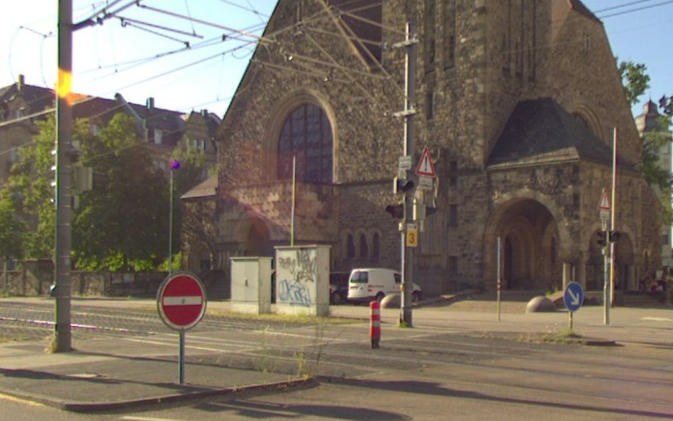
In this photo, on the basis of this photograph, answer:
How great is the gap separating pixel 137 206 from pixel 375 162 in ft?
68.5

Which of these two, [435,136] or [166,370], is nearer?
[166,370]

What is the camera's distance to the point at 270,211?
1921 inches

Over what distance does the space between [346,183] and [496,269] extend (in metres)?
10.9

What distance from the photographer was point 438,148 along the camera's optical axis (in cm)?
4522

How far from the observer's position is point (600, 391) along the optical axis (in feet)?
31.2

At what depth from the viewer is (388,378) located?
1065cm

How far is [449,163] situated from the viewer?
44.5 meters

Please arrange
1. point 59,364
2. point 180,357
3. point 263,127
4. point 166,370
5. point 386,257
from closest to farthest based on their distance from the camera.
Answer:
point 166,370
point 59,364
point 180,357
point 386,257
point 263,127

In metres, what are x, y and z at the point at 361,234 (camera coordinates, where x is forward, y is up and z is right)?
(48.65, -1.36, 1.46)

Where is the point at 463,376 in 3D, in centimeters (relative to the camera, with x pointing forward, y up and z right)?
(1102, -215, 170)

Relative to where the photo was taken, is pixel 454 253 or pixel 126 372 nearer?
pixel 126 372

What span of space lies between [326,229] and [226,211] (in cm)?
668

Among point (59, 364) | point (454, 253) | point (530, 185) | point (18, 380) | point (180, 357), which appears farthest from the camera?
point (454, 253)

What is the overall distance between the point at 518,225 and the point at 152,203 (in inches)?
990

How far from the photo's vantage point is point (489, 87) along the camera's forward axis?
4395 cm

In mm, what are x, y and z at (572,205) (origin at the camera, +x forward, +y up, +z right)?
(39375, 229, 11215)

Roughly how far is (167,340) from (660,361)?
974 centimetres

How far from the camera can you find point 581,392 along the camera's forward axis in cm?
948

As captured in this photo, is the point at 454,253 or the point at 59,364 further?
the point at 454,253

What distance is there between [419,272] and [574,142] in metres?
10.5

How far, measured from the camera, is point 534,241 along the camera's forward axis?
46602 mm

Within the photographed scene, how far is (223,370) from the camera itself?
11.2 m
